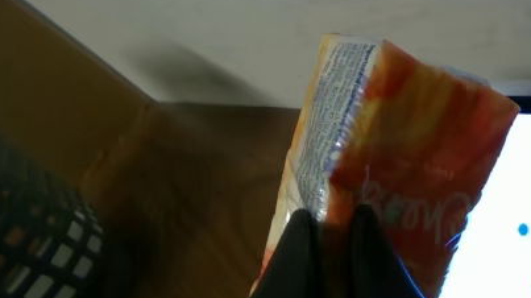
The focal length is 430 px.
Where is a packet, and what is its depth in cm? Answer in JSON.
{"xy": [403, 125], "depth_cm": 9.3}
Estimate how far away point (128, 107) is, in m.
0.814
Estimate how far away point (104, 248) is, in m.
0.426
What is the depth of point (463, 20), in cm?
21.6
